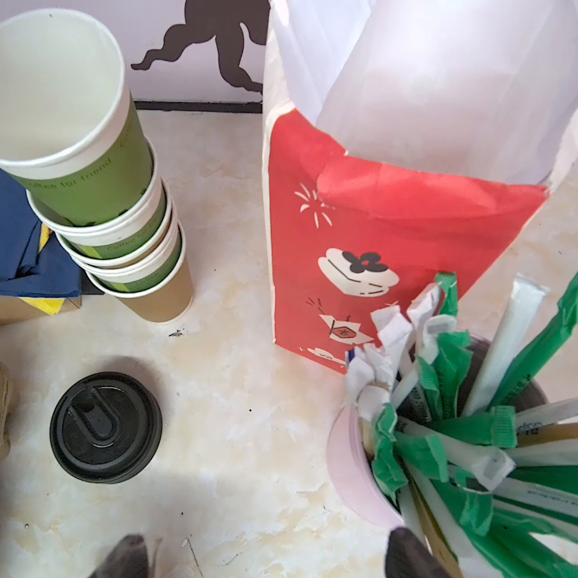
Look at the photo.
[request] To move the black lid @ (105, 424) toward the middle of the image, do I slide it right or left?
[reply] right
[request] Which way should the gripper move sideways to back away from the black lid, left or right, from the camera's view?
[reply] right
